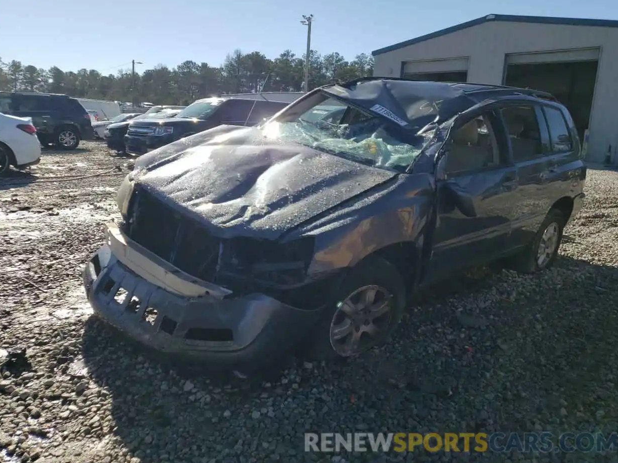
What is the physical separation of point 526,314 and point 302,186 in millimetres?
2435

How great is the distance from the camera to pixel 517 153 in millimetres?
4175

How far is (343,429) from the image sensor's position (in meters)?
2.49

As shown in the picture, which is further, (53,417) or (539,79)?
(539,79)

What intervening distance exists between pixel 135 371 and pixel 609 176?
14.5m

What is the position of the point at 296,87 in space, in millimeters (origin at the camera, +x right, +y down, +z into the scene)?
(-1427, -16649, 54298)

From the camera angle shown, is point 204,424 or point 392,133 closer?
point 204,424

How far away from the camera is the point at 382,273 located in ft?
9.77

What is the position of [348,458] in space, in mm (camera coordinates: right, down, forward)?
(193, 1120, 2313)

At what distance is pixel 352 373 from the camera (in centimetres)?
298

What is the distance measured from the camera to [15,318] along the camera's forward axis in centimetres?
340

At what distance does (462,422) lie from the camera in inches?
103

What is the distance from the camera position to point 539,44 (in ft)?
59.5

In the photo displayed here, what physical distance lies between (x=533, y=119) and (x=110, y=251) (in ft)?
13.3

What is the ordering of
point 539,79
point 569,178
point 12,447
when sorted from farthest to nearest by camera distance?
point 539,79
point 569,178
point 12,447

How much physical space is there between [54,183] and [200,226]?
7.47 meters

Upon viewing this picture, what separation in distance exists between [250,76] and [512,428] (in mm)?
67238

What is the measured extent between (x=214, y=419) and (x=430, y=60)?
22288 millimetres

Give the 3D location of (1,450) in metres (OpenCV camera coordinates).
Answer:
(-1.45, 1.03, 2.23)

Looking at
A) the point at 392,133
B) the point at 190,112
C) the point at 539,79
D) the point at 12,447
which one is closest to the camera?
the point at 12,447

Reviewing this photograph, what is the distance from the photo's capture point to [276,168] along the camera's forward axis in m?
3.18

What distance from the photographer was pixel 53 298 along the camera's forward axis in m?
3.74

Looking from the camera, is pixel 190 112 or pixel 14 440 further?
pixel 190 112
